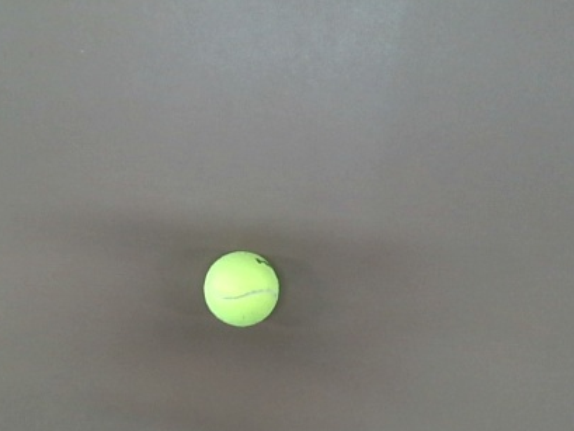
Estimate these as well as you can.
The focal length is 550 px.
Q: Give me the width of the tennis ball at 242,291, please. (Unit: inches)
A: 2.7
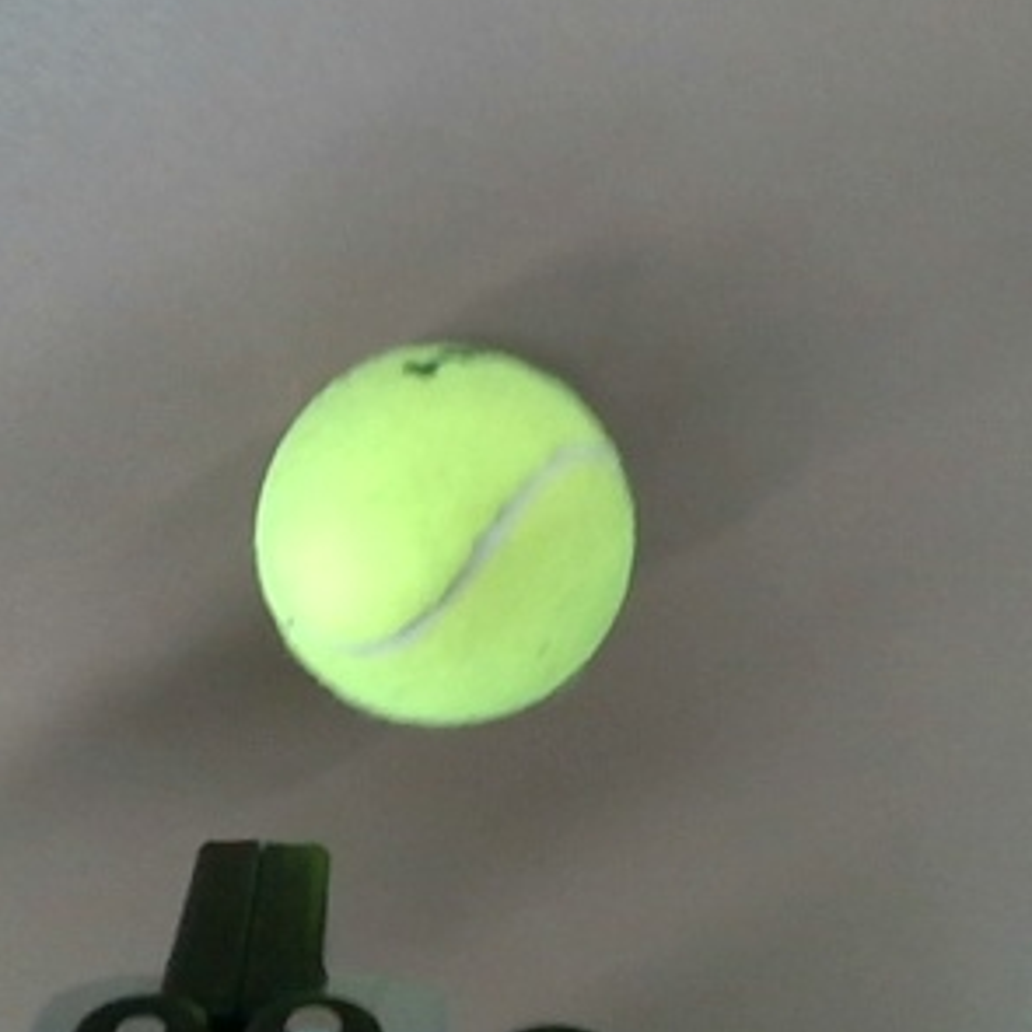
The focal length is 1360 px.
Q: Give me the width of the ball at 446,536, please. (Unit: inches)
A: 2.6
